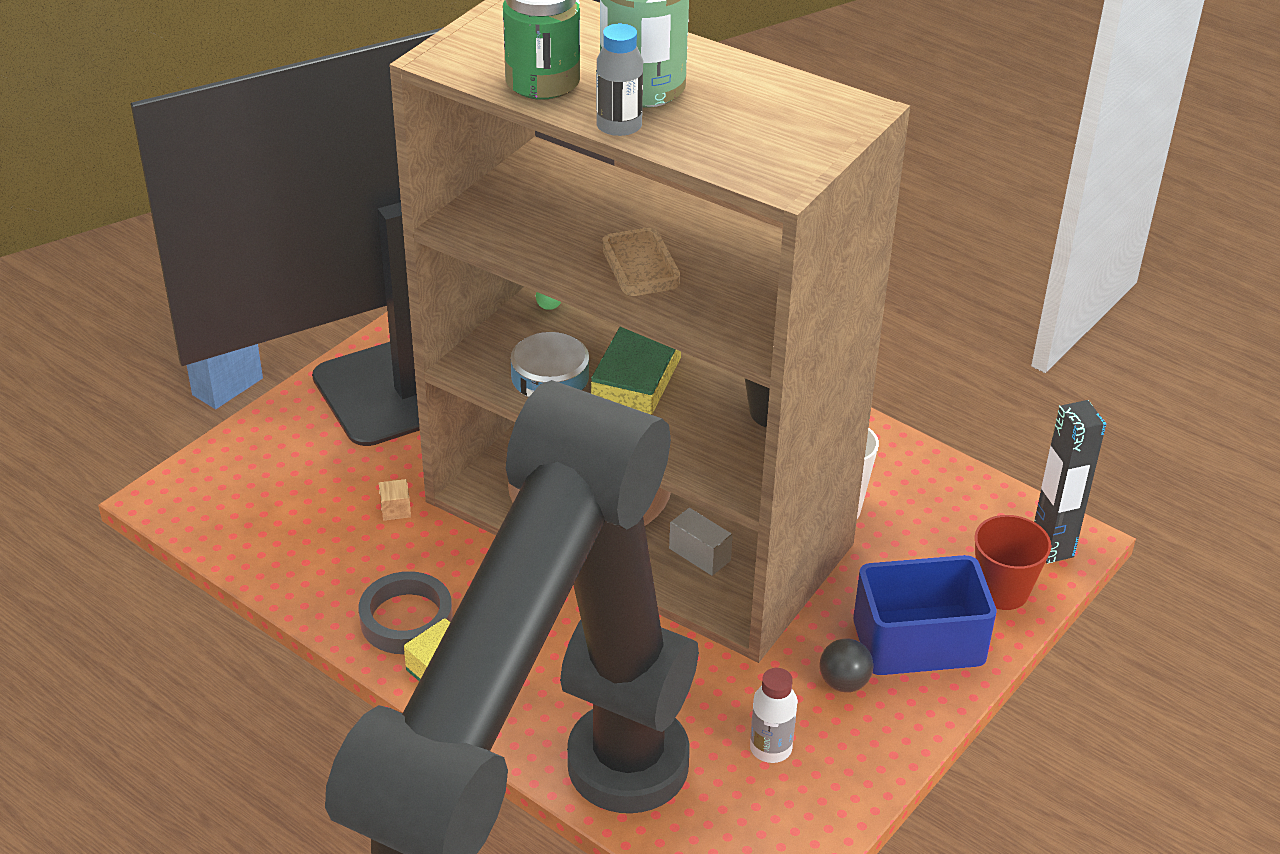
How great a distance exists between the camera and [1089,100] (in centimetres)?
333.3

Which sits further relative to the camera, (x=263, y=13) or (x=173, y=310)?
(x=263, y=13)

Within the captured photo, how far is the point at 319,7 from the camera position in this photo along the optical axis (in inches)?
158.87

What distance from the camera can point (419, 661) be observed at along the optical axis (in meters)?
1.947

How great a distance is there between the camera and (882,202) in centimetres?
178.9

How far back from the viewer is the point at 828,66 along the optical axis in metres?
4.627

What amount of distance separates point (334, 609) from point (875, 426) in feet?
2.306

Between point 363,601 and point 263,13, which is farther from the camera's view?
point 263,13

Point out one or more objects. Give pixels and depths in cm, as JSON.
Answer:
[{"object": "block", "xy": [394, 499], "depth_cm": 213.6}, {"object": "bottle", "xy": [773, 717], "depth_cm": 185.2}]

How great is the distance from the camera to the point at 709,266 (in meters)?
1.877

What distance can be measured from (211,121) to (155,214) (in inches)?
4.80

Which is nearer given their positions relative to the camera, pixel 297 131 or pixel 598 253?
pixel 598 253

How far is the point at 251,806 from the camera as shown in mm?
2904

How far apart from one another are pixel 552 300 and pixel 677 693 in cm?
53.2

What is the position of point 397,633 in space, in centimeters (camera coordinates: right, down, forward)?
(-26.0, 22.1, 199.2)

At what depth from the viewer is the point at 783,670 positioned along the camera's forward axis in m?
1.855

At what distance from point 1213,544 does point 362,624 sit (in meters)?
1.916

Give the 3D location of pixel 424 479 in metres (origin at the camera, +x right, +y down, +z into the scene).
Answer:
(-0.250, 0.061, 2.156)
